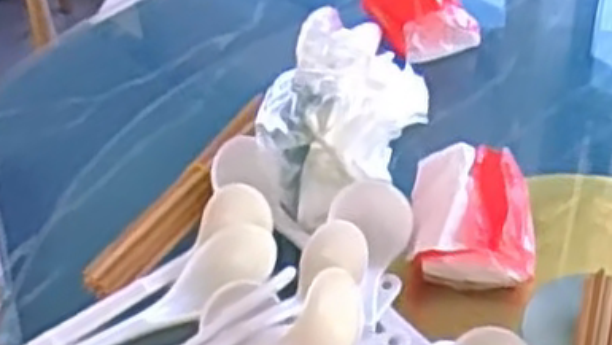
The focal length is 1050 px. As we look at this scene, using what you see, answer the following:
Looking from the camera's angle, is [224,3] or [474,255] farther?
[224,3]

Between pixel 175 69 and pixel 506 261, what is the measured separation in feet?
1.556

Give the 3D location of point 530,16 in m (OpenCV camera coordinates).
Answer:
(0.264, -0.183, 1.234)

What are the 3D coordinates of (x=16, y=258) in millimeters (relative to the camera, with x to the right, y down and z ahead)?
(-268, 80, 983)

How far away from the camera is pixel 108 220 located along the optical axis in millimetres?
1050

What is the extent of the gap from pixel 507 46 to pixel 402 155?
0.715 feet

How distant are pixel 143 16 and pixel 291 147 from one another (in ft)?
1.227

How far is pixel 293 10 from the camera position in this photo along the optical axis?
1263mm

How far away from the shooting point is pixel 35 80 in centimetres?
116.9

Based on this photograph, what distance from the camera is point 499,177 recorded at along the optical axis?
93.7 centimetres

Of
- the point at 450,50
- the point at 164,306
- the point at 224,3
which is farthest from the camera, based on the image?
the point at 224,3

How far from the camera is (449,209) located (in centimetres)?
90.3

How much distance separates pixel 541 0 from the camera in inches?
49.81

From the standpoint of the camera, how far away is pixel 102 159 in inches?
41.88

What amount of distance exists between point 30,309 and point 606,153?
603 millimetres

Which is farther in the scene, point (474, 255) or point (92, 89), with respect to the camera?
point (92, 89)

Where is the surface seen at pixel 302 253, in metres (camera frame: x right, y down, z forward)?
(-0.003, 0.070, 0.910)

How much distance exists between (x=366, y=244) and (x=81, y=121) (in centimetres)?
41.1

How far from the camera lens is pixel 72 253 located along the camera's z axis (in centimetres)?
100.1

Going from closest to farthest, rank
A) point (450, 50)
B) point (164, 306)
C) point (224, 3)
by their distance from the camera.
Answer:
point (164, 306), point (450, 50), point (224, 3)

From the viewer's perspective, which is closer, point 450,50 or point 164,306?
point 164,306

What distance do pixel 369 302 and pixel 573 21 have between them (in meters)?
0.532

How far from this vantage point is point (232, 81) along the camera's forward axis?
3.851 ft
